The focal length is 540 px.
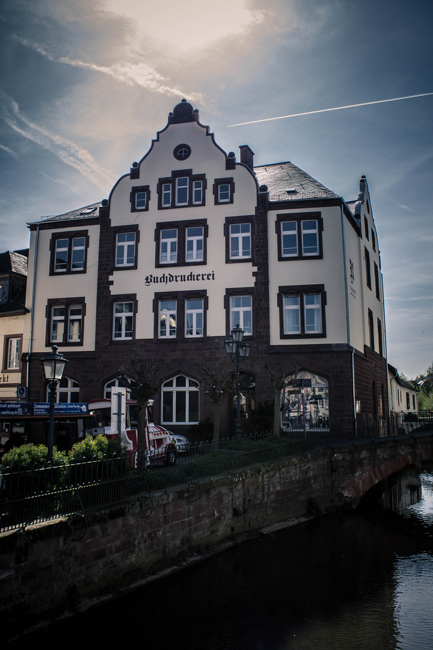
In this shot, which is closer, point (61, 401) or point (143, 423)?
point (143, 423)

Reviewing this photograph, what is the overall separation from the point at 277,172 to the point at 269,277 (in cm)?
861

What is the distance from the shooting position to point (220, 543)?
1459 cm

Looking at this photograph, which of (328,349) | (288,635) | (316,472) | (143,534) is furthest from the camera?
(328,349)

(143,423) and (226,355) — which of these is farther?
(226,355)

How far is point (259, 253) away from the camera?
89.6 ft

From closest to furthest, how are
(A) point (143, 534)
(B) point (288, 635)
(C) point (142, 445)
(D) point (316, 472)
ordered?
(B) point (288, 635) → (A) point (143, 534) → (C) point (142, 445) → (D) point (316, 472)

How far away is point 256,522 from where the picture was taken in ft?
53.8

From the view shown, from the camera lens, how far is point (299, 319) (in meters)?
26.6

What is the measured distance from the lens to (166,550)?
12523mm

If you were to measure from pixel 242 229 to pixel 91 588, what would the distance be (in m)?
20.6

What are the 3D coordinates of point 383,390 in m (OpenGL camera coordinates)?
(11.26, -4.40, -36.22)

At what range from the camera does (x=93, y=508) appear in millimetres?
10633

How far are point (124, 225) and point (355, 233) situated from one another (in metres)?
13.0

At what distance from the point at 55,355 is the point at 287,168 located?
937 inches

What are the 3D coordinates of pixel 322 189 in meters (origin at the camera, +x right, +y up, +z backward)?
(5.59, 7.14, -28.27)

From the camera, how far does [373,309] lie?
33.8m

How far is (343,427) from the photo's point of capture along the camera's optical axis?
25.2m

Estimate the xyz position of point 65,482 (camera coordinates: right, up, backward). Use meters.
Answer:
(-2.89, -3.02, -10.28)

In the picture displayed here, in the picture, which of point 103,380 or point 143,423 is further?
point 103,380

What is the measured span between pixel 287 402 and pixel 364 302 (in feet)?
26.9

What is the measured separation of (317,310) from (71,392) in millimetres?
13723

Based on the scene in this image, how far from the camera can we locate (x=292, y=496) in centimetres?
1838
